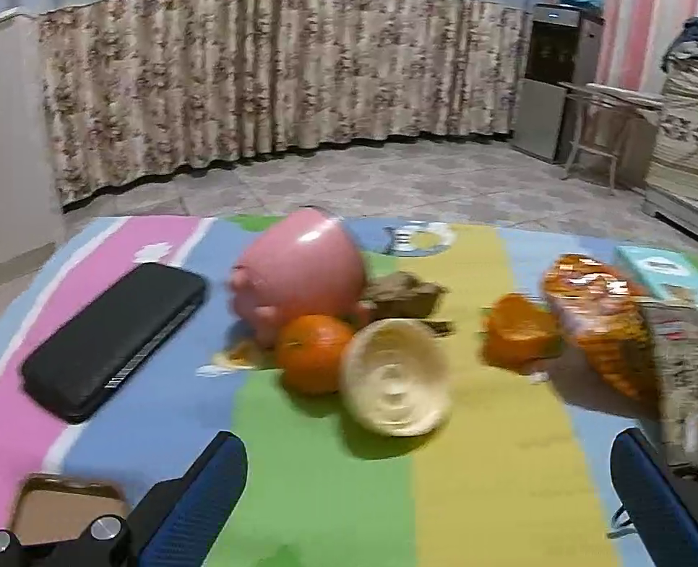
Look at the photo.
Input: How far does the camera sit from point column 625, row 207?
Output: about 1933 mm
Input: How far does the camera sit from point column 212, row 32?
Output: about 1812 mm
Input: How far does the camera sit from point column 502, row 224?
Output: about 1655 mm
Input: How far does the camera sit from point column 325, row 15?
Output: about 2034 mm
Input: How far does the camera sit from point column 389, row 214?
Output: about 1705 mm
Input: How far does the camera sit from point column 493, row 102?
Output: about 2696 mm
